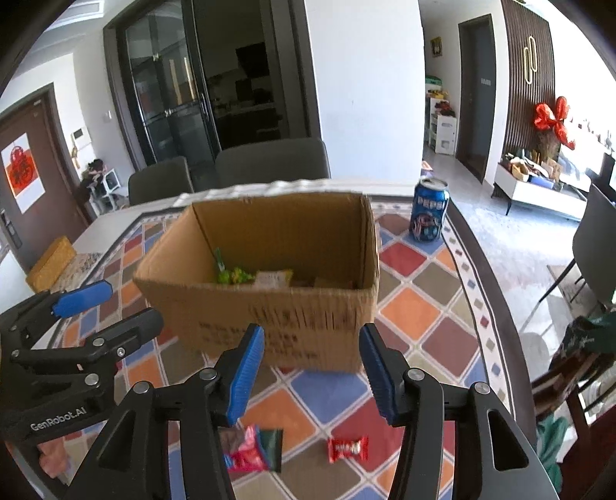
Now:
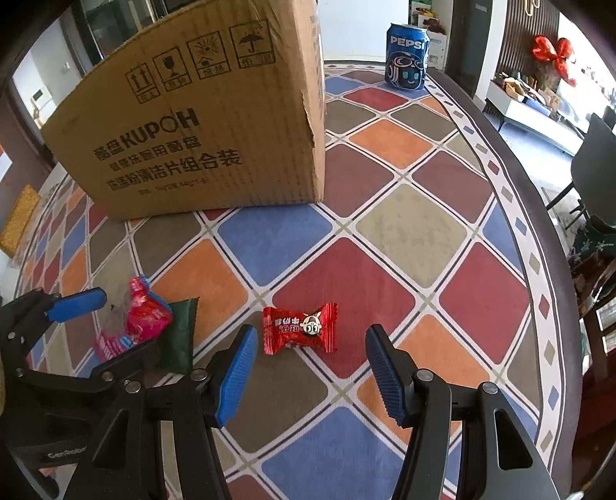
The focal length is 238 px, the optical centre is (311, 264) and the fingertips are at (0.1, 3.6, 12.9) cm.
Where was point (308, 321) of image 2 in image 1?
[354, 446]
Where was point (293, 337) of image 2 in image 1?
[344, 454]
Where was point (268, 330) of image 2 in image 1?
[331, 451]
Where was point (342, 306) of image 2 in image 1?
[371, 436]
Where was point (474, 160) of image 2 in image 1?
[470, 319]
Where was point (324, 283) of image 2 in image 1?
[362, 423]
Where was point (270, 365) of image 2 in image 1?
[329, 468]
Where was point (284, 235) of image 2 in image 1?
[338, 392]
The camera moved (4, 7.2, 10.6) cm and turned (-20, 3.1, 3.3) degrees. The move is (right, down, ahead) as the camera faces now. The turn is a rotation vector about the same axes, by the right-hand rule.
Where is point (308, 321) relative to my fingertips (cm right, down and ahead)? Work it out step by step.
Same point in image 1: (354, 446)
Lens distortion: too large to triangulate
Depth ≈ 12.2 cm
Right of the camera = (x − centre x) × depth / focal length = (308 − 311) × 12.2 / 238 = -0.2 cm
Down from the camera = (y − centre y) × depth / focal length = (321 − 264) × 12.2 / 238 = 2.9 cm
Offset = (right, down, depth) − fingertips = (-0.2, 2.9, 12.2) − (0.1, 3.6, 12.9) = (-0.3, -0.7, -0.7) cm
Would the fingertips close on that exact spot? yes
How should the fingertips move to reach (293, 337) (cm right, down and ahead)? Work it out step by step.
Same point in image 1: (344, 454)
Lens distortion: too large to triangulate
Depth ≈ 11.9 cm
Right of the camera = (x − centre x) × depth / focal length = (293 − 311) × 11.9 / 238 = -0.9 cm
Down from the camera = (y − centre y) × depth / focal length = (337 − 264) × 11.9 / 238 = 3.7 cm
Offset = (right, down, depth) − fingertips = (-0.9, 3.7, 11.9) − (0.1, 3.6, 12.9) = (-1.0, 0.1, -1.0) cm
Would the fingertips close on that exact spot? yes
